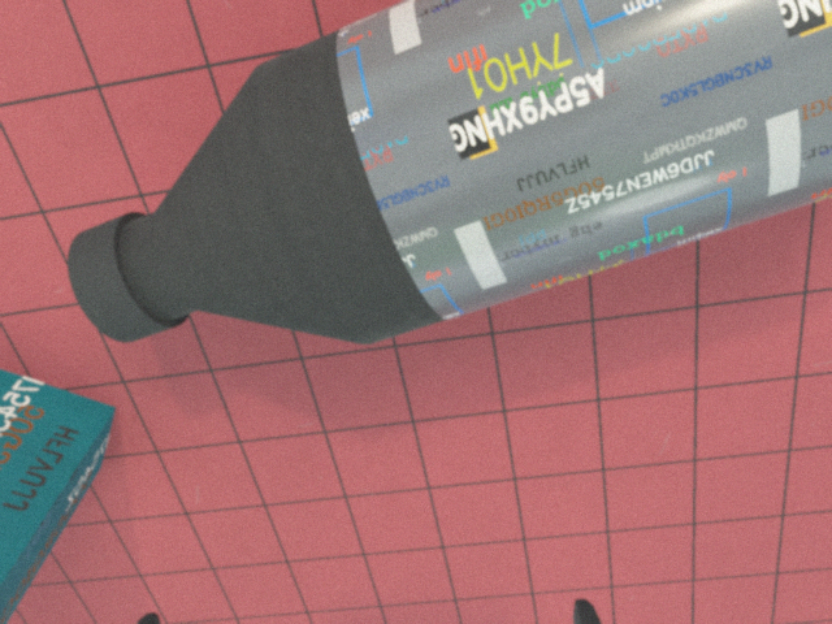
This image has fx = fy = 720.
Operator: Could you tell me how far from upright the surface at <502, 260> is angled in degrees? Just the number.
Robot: 68
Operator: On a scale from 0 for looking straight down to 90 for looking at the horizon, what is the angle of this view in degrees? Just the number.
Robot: 31
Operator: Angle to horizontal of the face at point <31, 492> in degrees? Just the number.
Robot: 90
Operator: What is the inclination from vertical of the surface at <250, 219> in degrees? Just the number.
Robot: 54
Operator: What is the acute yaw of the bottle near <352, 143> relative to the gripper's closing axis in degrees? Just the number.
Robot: 21
